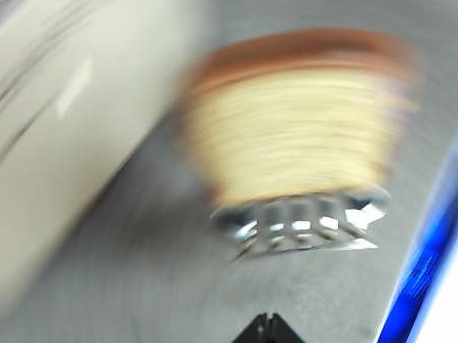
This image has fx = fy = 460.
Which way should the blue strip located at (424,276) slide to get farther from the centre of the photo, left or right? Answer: Right
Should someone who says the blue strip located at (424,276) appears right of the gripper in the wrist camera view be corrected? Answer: No
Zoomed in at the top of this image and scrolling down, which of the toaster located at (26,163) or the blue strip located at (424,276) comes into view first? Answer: The toaster
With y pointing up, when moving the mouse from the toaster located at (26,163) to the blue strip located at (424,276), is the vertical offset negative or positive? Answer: Negative
